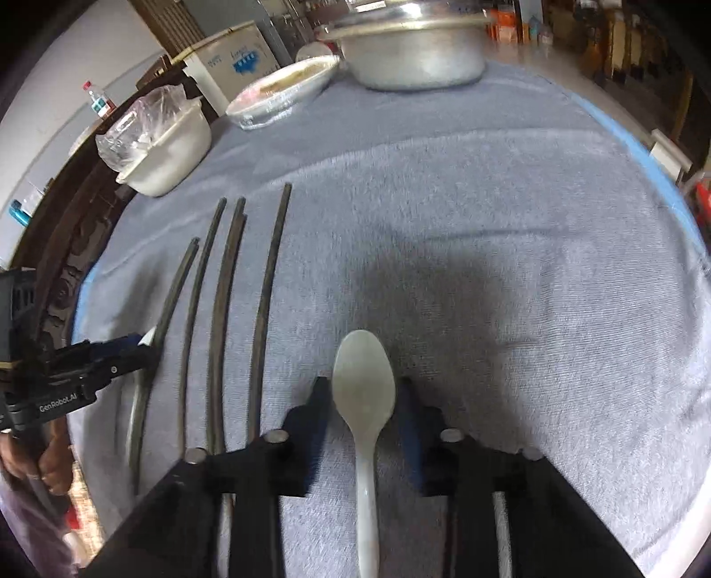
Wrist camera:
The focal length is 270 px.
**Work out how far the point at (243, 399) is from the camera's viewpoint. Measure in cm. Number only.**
15.3

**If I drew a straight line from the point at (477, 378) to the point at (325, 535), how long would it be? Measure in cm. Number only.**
11.8

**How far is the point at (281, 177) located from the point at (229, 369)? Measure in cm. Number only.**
17.7

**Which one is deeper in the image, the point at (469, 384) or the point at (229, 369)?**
point at (229, 369)

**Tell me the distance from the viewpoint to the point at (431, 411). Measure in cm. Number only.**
9.4

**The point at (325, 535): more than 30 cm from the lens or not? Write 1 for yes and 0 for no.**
0

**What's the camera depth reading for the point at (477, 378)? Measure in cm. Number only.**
12.4

